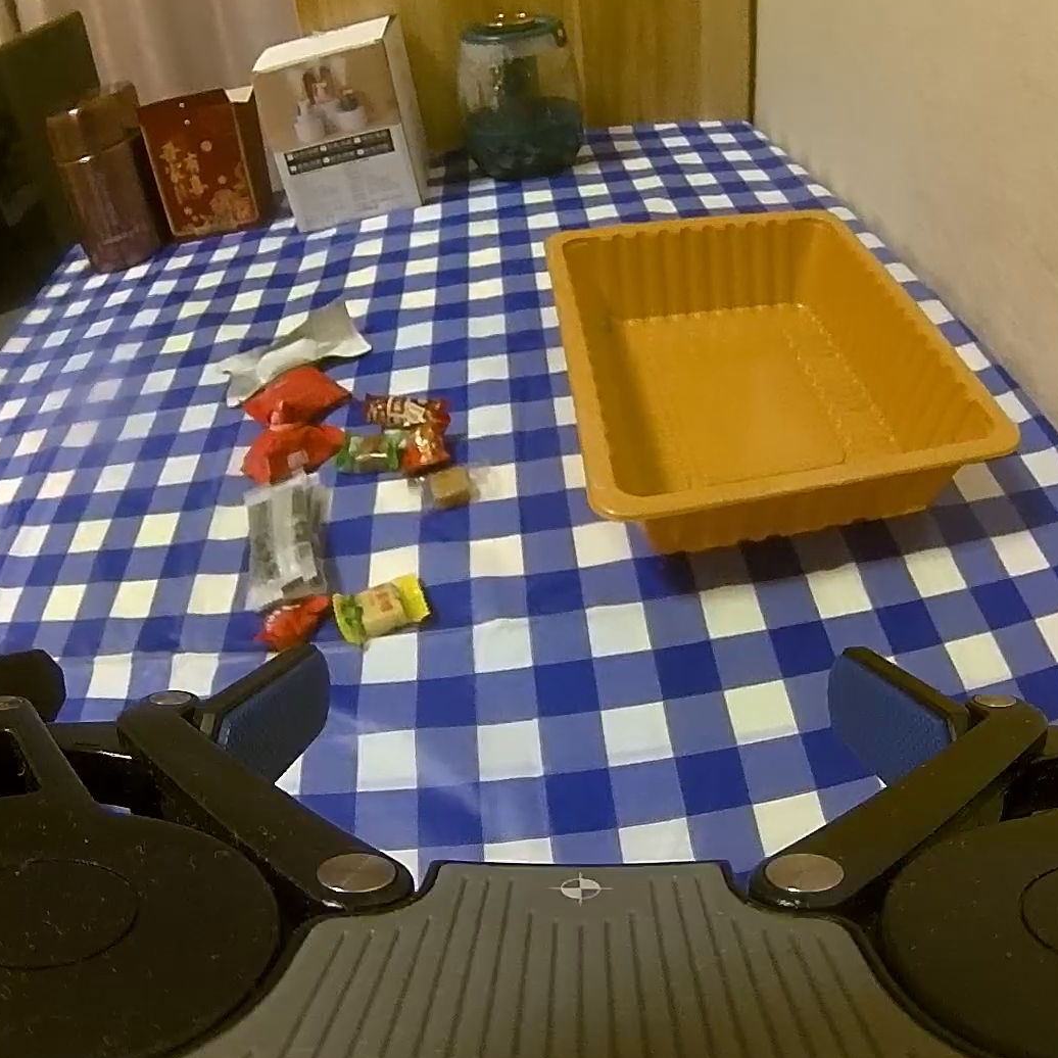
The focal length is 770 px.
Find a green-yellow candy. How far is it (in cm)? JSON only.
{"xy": [380, 609], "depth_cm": 35.9}
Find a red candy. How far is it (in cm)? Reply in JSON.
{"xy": [293, 622], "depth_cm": 35.7}
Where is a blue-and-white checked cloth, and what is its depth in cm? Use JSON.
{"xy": [684, 663], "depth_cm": 33.6}
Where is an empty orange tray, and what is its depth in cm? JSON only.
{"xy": [771, 377], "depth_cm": 48.1}
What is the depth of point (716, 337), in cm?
51.6
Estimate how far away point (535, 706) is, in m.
0.326
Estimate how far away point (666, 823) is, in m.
0.280
